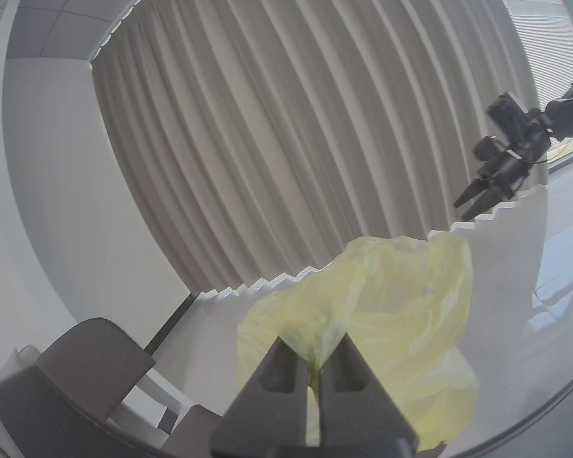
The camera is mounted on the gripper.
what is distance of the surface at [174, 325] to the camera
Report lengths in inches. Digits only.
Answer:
71.2
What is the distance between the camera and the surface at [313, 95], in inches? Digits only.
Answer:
40.5
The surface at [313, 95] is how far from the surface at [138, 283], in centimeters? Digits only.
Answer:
203.8
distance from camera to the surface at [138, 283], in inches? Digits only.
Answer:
63.7
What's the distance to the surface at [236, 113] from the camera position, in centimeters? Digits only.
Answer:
121.1
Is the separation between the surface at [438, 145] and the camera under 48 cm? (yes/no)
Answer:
No.
